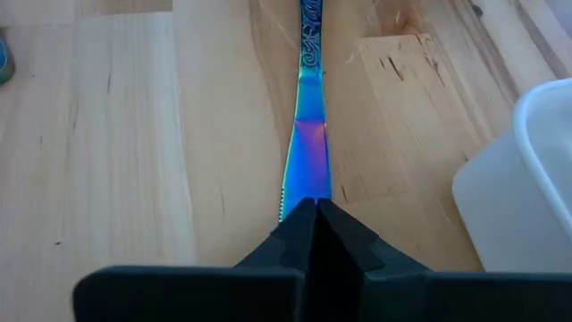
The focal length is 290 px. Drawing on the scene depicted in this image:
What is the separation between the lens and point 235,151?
9.7 centimetres

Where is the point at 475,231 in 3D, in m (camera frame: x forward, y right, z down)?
(0.100, 0.065, 0.023)

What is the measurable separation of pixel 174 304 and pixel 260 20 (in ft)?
0.362

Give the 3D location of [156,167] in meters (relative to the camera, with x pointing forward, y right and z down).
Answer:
(0.094, -0.043, 0.001)

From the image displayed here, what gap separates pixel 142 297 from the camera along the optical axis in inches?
1.39

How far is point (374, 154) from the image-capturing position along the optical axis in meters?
0.102

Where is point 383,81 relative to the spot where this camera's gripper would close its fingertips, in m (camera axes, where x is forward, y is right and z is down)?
(0.004, 0.027, -0.051)

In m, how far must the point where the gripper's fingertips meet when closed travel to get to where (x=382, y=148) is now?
0.034

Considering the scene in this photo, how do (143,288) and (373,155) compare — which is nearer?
(143,288)

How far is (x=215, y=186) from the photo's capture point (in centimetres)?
9.2

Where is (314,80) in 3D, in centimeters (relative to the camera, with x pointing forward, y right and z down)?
(10.9, 1.0, -3.1)

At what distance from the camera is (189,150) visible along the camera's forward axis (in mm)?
96

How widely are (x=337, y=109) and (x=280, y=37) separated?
3.8 cm

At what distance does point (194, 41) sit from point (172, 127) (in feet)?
0.124

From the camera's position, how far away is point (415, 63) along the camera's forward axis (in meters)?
0.119

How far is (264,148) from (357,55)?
0.184 feet

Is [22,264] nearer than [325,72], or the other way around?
[22,264]

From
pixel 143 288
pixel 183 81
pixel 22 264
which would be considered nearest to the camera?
pixel 143 288

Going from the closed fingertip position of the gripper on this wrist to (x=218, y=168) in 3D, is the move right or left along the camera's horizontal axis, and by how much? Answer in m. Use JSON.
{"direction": "left", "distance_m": 0.033}

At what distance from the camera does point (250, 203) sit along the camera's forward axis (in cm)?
9.1

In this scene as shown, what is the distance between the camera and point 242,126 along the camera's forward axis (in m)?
0.100

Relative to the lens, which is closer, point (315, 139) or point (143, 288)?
point (143, 288)

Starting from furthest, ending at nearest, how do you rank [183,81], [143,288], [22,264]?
[183,81] > [22,264] > [143,288]

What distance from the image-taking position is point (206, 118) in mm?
100

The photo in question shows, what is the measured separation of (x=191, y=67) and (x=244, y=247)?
0.223 feet

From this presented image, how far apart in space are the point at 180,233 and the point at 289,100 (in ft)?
0.189
